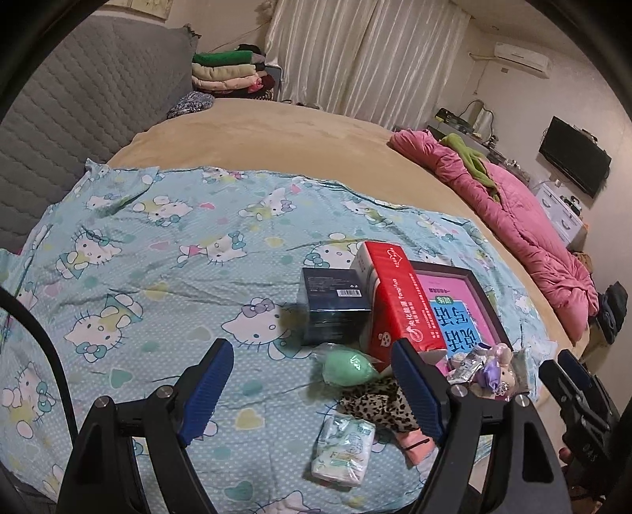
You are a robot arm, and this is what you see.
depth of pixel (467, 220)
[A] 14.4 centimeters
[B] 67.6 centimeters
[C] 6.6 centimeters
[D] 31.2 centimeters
[B]

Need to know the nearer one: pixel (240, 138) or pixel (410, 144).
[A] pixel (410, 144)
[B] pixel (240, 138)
[B]

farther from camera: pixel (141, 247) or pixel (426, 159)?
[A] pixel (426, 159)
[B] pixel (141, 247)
[A]

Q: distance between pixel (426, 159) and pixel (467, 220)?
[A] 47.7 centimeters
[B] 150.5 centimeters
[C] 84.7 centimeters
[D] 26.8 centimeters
[A]

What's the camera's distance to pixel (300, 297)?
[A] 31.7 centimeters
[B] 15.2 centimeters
[A]

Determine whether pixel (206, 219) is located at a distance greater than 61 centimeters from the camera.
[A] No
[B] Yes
[A]

